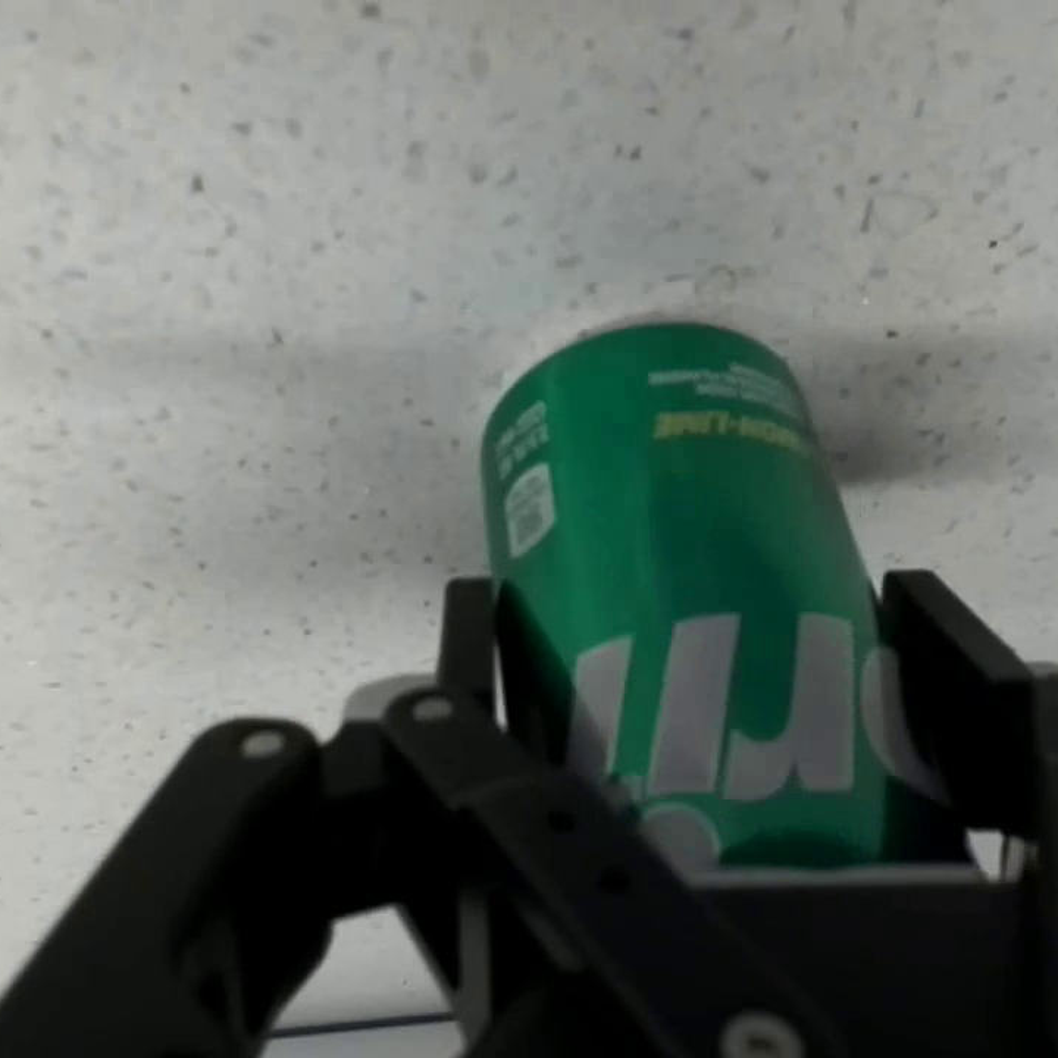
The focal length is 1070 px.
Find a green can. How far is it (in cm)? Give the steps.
Location: (676, 563)
Opposite edges: (539, 681), (861, 564)
Apparent span = √((861 − 539)² + (681 − 564)²) = 343 px
Real span ≈ 4.7 cm
Depth = focal length × real span / apparent span = 1070 × 4.7 / 343 = 14.7 cm
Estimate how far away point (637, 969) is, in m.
0.075
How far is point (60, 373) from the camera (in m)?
0.170
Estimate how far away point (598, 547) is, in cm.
14.5
